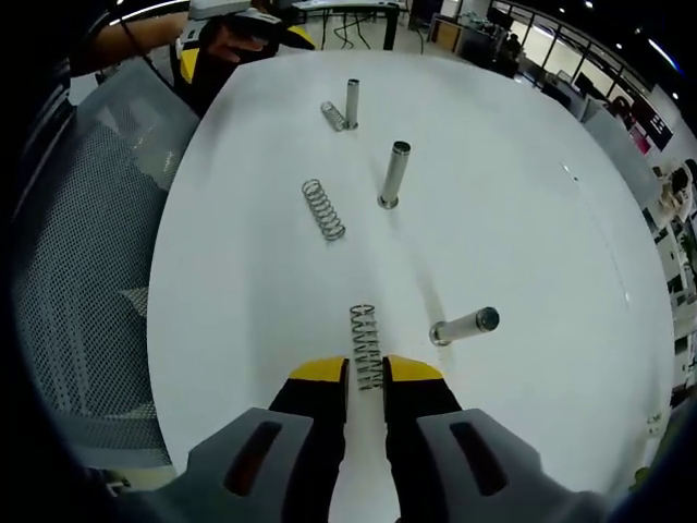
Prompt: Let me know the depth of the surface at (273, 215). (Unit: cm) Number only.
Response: 17.1

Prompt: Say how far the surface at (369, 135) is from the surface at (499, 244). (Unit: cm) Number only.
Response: 17.0

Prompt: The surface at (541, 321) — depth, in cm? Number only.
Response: 14.3

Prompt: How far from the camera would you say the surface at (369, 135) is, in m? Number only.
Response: 0.223

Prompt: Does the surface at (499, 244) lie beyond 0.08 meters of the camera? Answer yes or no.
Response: yes

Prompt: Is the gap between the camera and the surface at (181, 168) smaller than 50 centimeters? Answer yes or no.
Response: yes

